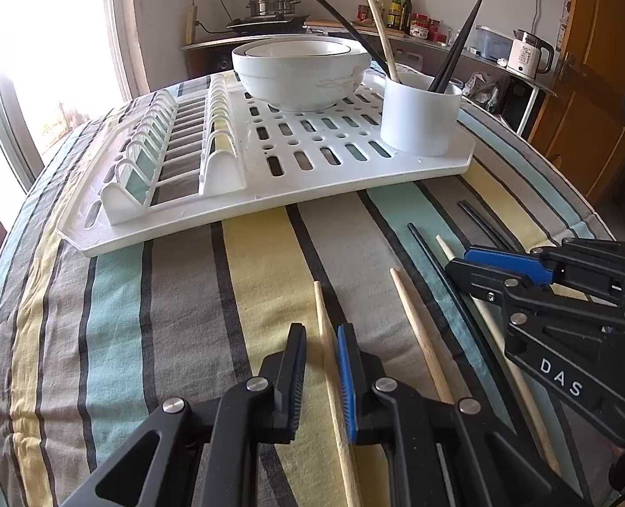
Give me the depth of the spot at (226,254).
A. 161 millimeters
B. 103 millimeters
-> A
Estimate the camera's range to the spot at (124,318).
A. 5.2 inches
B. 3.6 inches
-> A
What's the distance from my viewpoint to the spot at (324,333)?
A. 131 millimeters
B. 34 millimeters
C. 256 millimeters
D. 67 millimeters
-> A
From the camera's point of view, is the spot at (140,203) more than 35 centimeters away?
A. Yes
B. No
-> B
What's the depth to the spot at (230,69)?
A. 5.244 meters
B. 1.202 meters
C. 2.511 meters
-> B
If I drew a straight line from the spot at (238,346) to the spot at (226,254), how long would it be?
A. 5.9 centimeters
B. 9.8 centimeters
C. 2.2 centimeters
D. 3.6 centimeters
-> A
